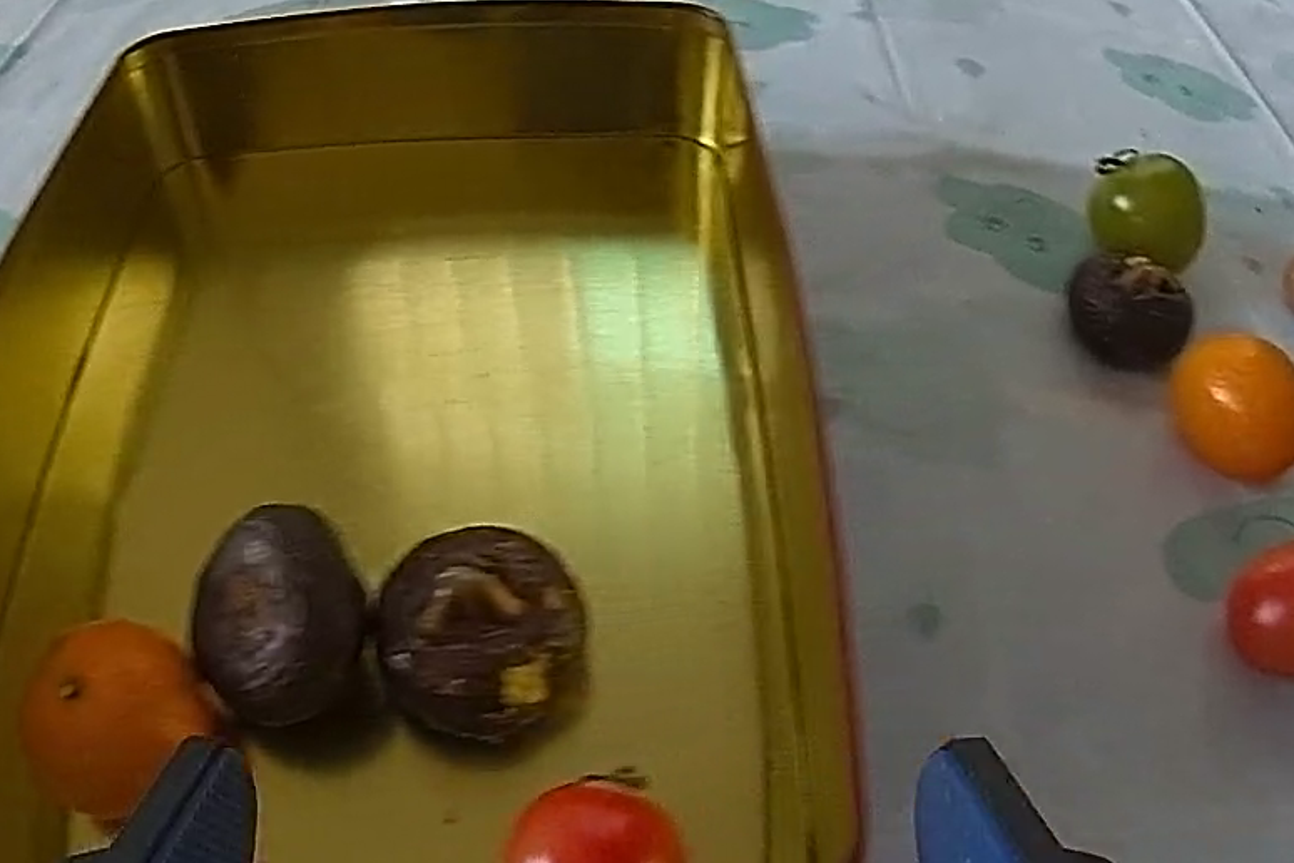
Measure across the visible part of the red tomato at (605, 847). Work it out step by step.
Real size ≈ 2.9 cm
Edges: (502, 851), (686, 844)
Apparent size = √((686 − 502)² + (851 − 844)²) = 184 px
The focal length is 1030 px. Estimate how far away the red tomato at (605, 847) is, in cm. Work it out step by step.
Depth = focal length × real size / apparent size = 1030 × 2.9 / 184 = 16.2 cm
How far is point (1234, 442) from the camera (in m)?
0.209
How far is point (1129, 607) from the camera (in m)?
0.205
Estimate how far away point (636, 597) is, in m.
0.208
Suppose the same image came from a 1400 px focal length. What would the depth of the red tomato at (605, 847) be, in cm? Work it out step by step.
Depth = focal length × real size / apparent size = 1400 × 2.9 / 184 = 22.1 cm
